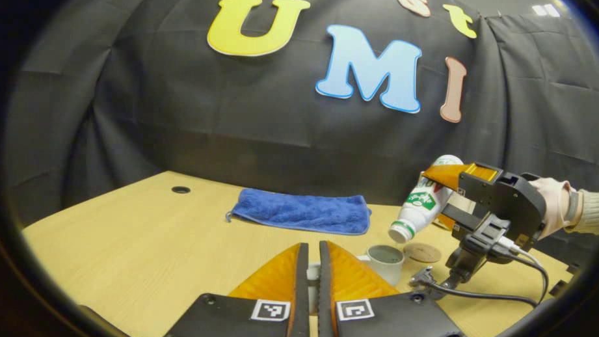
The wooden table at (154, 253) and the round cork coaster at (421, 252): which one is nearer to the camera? wooden table
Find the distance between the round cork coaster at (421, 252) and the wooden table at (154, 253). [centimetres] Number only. 52.1
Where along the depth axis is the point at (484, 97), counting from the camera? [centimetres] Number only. 62.6
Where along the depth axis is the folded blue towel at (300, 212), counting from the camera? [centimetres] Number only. 50.1
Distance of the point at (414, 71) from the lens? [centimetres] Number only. 62.1
